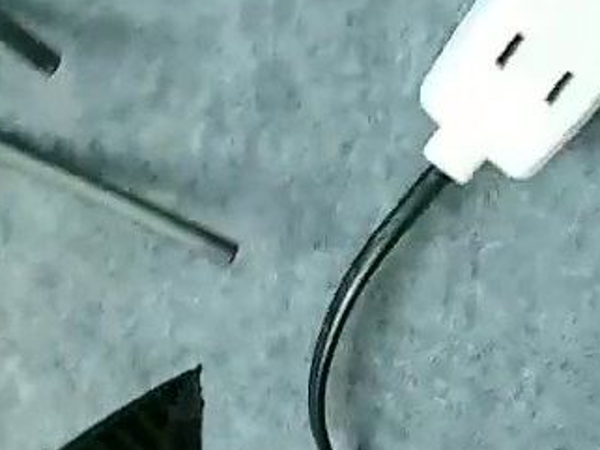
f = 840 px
**What's the camera's distance to the spot at pixel <328, 398>, in cm? Tell me briefly.**
It's roughly 21.1 cm from the lens.

**How far into the scene is the spot at pixel <0, 398>, counting from the camera, in cm? Tell me briefly.**
Somewhere near 21.0 cm.

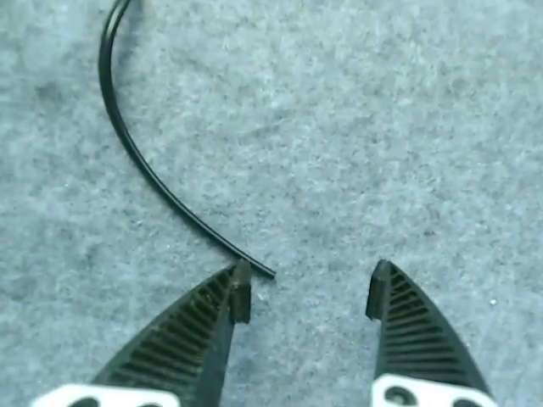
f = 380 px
**What's the camera's distance to the spot at pixel <448, 367>, in cm? Tell me briefly.**
It's roughly 8.2 cm from the lens.

**How far into the scene is the spot at pixel <261, 119>, counting from the camera, in cm? Tell me briefly.**
Somewhere near 13.6 cm.

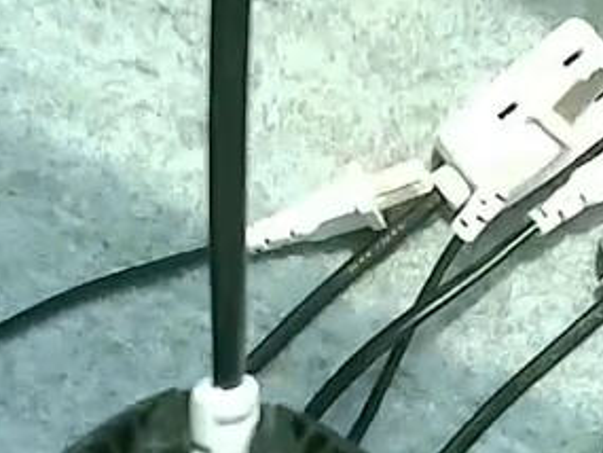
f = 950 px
**What's the camera's distance to the spot at pixel <394, 418>, in cm? Tell me briefly.**
It's roughly 26.0 cm from the lens.

**How far into the scene is the spot at pixel <320, 195>, counting from the camera, in cm? Tell me briefly.**
Somewhere near 26.4 cm.

